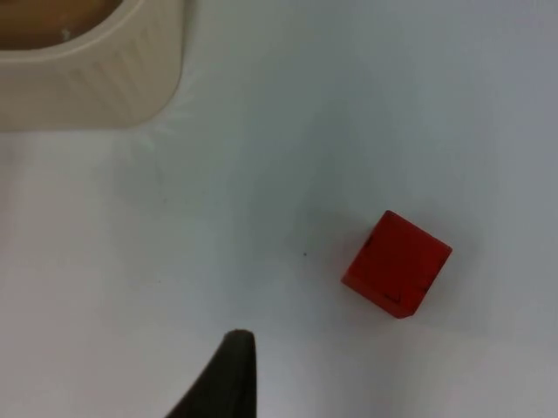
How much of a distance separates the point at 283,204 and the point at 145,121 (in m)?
0.131

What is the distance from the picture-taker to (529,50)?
0.428 meters

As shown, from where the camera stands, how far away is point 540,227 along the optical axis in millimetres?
395

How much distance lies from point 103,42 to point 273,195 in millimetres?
165

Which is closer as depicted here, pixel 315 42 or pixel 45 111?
pixel 45 111

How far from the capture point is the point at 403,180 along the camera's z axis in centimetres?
40.7

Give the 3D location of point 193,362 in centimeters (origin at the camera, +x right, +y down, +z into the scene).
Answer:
(-6.1, 9.9, 38.1)

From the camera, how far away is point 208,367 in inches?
3.90

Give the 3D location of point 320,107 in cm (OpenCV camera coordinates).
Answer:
(3.4, -9.3, 42.3)

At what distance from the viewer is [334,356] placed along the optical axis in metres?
0.378

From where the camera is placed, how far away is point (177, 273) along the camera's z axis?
396 mm

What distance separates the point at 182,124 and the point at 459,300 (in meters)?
0.250

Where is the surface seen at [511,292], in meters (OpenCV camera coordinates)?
(0.167, 0.049, 0.385)

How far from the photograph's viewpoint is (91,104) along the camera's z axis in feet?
1.237

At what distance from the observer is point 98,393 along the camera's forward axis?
14.89 inches

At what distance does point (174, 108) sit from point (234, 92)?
5.0 cm

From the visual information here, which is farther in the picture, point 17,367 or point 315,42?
point 315,42

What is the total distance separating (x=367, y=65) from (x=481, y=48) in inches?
3.63

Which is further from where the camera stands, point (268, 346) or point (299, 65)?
point (299, 65)

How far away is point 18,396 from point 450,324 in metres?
0.310

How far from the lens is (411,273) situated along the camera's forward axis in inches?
13.19
